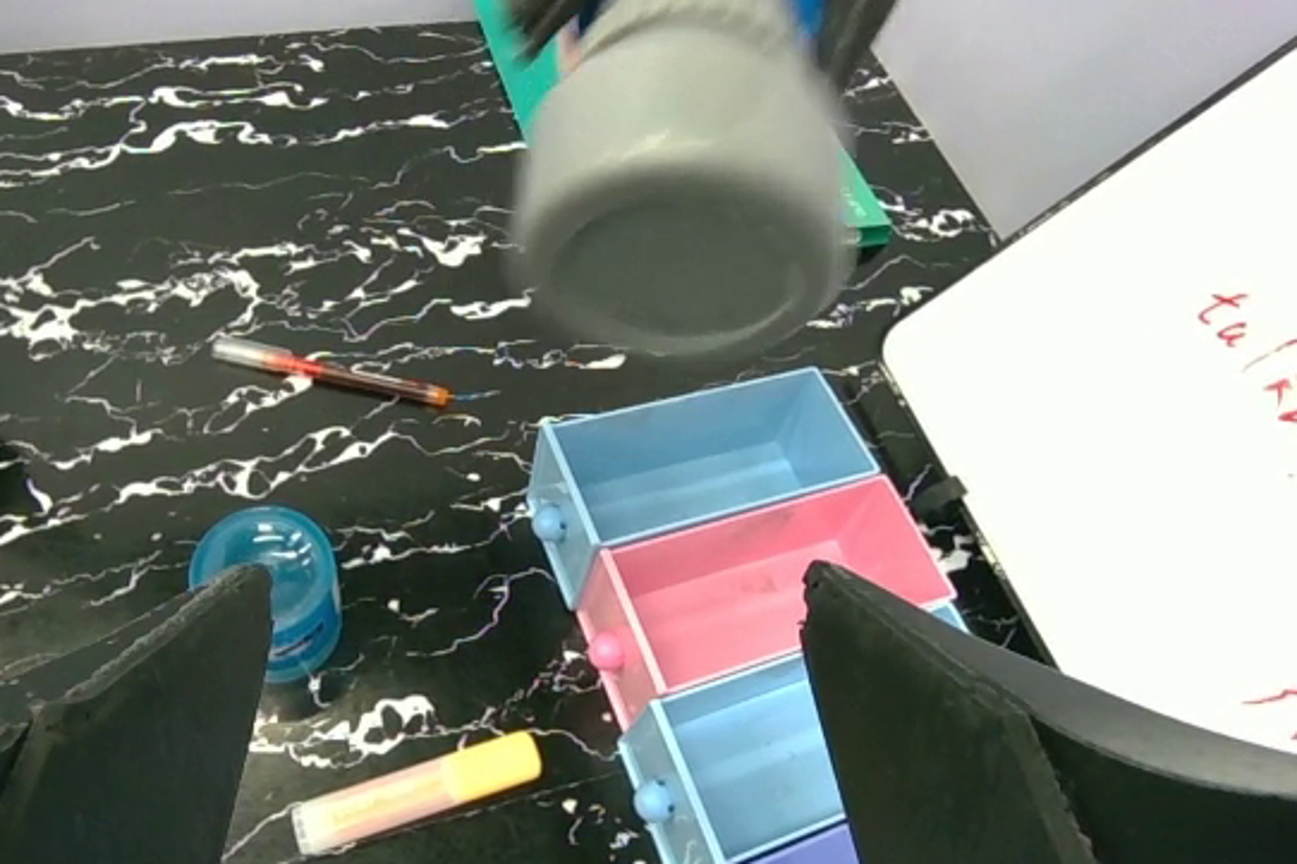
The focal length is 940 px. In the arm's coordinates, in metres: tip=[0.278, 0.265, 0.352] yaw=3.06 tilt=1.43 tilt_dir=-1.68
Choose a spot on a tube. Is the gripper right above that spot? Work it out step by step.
Tube: pixel (685, 144)
Spot straight below the gripper: (529, 587)
Gap right in the image ≈ 0.001 m
Gap up in the image ≈ 0.001 m
Image right, in the arm's axes = (cos(yaw), sin(yaw)) = (cos(3.06), sin(3.06)) = (-0.997, 0.082)
Image up, in the arm's axes = (-sin(yaw), cos(yaw)) = (-0.082, -0.997)
Move = gap right × image right + gap up × image up = 0.001 × (-0.997, 0.082) + 0.001 × (-0.082, -0.997) = (-0.001, -0.001) m
Goal = tip + move = (0.278, 0.265) + (-0.001, -0.001) = (0.277, 0.264) m
Length of the move = √((-0.001)² + (-0.001)²) = 0.001 m
Lined up (within 0.02 m)? 0.001 < 0.02, so yes
